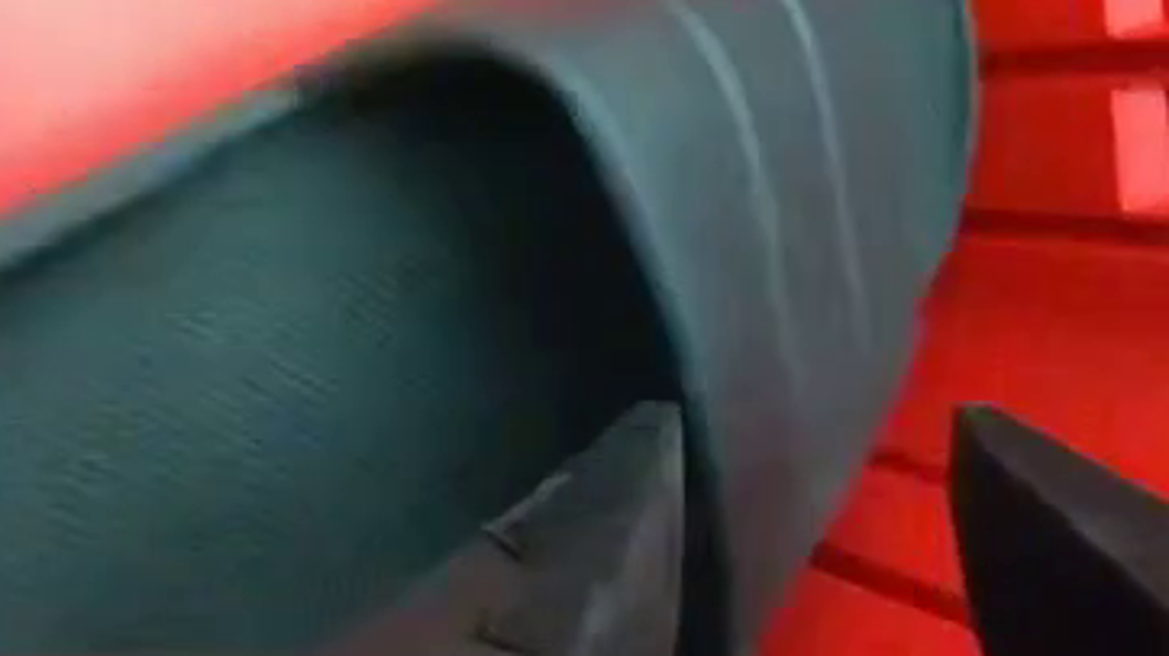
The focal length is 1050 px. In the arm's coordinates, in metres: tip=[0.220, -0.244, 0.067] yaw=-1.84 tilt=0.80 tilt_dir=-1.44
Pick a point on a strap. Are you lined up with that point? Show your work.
Strap: at (741, 324)
Where the gripper would land if lowered straight down: (739, 424)
Offset right in the picture ~ 0.000 m
Offset up in the picture ~ 0.011 m
Picture right, in the arm's axes = (cos(yaw), sin(yaw)) = (cos(-1.84), sin(-1.84)) = (-0.266, -0.964)
Picture up, in the arm's axes = (-sin(yaw), cos(yaw)) = (0.964, -0.266)
Move = offset right * picture right + offset up * picture up = 0.000 * (-0.266, -0.964) + 0.011 * (0.964, -0.266) = (0.011, -0.003) m
Target = tip + move = (0.220, -0.244) + (0.011, -0.003) = (0.231, -0.247) m
Length of the move = sqrt(0.011**2 + (-0.003)**2) = 0.011 m
Lined up (within 0.02 m)? 0.011 < 0.02, so yes
